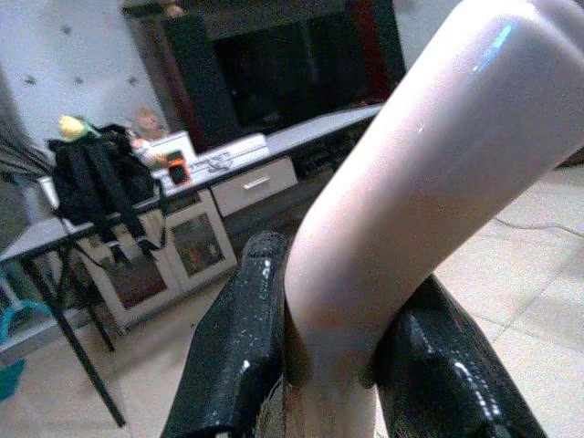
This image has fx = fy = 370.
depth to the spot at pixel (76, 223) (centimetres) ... 103.8
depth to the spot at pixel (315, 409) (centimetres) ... 7.6
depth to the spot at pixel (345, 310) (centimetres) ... 6.2
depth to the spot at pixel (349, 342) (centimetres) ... 6.6
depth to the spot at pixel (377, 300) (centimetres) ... 6.1
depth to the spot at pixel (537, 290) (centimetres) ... 108.8
